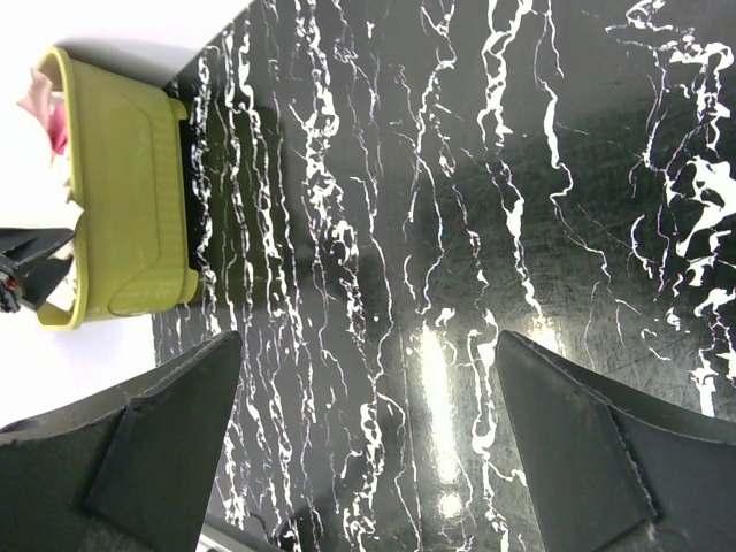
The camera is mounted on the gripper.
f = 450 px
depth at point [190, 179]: 69.5 cm.
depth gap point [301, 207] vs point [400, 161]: 9.9 cm.
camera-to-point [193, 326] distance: 70.8 cm.
